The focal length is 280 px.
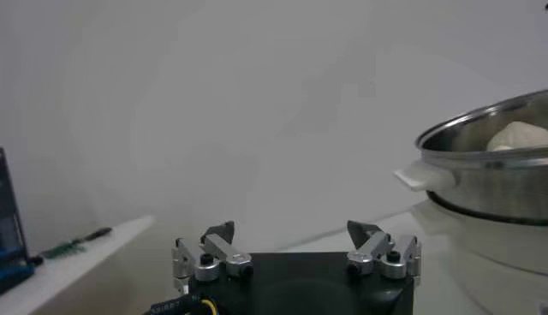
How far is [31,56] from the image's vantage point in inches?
27.52

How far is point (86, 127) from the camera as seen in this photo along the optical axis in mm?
719

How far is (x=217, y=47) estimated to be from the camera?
65.9 cm

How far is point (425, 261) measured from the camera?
19.17 inches

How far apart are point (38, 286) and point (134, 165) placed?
37.3cm

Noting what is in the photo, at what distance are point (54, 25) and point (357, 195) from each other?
0.853 meters

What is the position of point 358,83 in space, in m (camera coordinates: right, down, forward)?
(0.188, -0.177, 0.647)

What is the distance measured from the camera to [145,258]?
770 millimetres

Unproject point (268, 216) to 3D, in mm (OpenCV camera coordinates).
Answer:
(-21, 146, 724)

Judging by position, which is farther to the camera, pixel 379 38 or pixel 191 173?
pixel 191 173

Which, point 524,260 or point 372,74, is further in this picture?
point 372,74

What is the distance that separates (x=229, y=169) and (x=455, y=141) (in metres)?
0.484

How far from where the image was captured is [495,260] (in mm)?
298

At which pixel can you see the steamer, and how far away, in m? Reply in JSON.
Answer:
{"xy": [487, 172], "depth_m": 0.268}

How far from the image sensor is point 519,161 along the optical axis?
24.2cm

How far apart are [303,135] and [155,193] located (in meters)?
0.414

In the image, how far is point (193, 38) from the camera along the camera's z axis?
660 millimetres

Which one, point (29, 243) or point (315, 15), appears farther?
point (29, 243)
